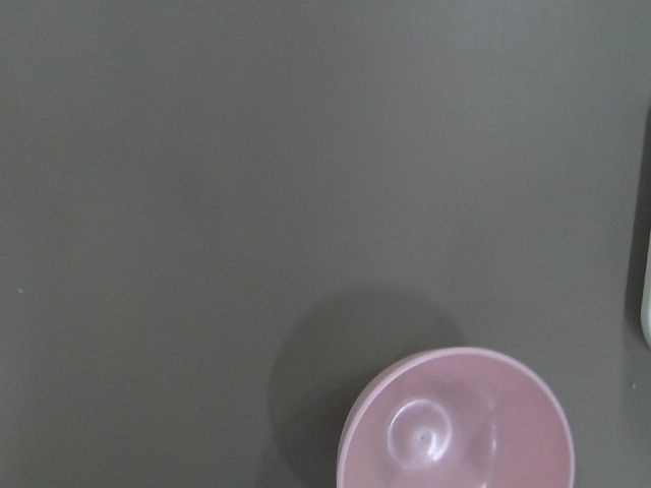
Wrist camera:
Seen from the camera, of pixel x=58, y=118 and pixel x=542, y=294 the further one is pixel x=542, y=294.
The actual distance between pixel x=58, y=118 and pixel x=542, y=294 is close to 306 mm.
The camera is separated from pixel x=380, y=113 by 289 mm.
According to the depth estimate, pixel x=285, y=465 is 271 mm from the camera.
